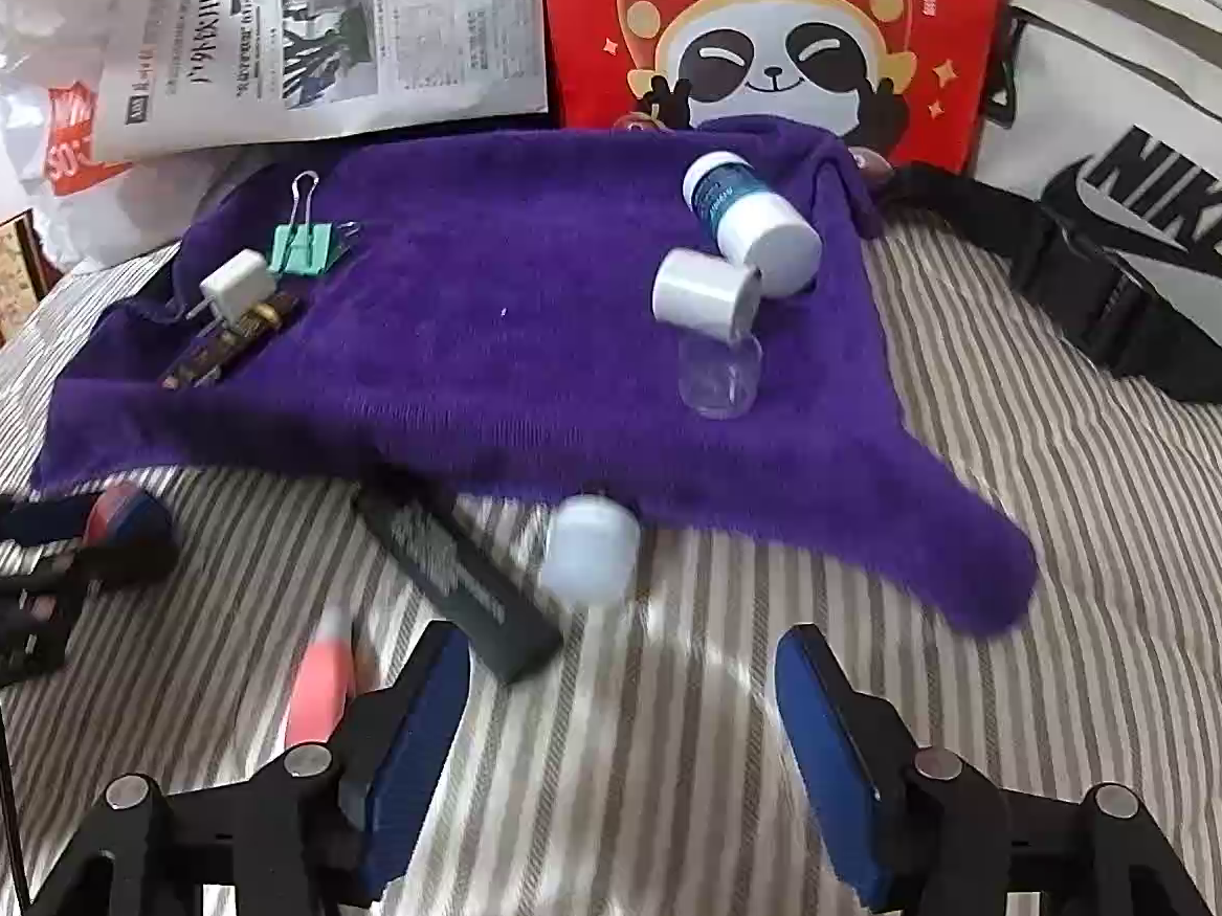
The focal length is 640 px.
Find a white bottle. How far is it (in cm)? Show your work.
Pixel: (592, 551)
Endpoints: (579, 611), (601, 498)
Apparent size = sqrt((601 - 579)^2 + (611 - 498)^2) = 115 px
True size: about 3.0 cm
Distance = focal length * true size / apparent size = 640 * 3.0 / 115 = 16.7 cm
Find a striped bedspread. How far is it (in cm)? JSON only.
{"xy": [1134, 598], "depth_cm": 15.4}
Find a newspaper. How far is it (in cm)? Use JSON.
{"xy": [338, 1], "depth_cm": 25.8}
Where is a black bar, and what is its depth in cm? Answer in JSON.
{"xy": [459, 582], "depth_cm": 16.5}
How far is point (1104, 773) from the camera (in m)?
0.122
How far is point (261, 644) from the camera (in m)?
0.165
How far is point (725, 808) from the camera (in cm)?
13.3
